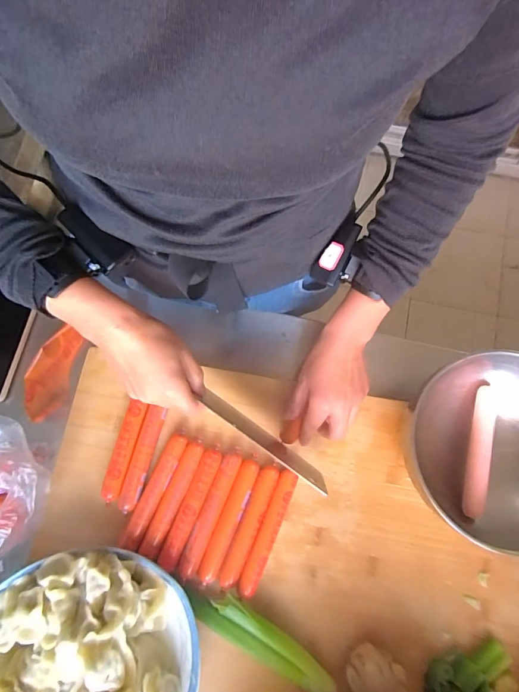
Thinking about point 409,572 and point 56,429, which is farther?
point 56,429

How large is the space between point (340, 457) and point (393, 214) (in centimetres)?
27.5

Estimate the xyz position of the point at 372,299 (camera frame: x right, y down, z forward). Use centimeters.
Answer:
(11.4, -4.7, 39.2)

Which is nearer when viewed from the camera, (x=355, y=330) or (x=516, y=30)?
(x=516, y=30)

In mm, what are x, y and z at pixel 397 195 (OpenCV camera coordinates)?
(129, -140, 363)

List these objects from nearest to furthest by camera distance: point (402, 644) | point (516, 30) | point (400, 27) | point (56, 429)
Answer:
point (400, 27)
point (516, 30)
point (402, 644)
point (56, 429)

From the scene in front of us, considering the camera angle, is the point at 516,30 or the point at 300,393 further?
the point at 300,393

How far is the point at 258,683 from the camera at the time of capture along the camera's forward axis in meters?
0.432

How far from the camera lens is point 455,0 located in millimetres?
185

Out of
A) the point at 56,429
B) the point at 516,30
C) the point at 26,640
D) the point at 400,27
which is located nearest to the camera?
the point at 400,27

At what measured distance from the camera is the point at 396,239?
1.197 feet

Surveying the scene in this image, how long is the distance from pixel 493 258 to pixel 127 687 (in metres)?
1.628

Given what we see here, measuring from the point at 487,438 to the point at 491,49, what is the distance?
0.363 metres

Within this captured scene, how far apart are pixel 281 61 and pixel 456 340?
4.758 feet

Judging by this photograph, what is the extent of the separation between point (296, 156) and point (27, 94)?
0.148m

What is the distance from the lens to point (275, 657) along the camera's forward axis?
0.391m

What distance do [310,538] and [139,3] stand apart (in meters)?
0.473

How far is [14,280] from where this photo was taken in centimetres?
31.4

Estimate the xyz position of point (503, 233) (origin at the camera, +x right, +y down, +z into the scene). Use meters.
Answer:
(0.922, -0.426, 1.466)

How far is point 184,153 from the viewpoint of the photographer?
23.3cm

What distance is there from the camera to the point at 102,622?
367mm

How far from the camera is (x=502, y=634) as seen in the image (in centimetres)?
42.3

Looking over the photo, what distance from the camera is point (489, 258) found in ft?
4.825
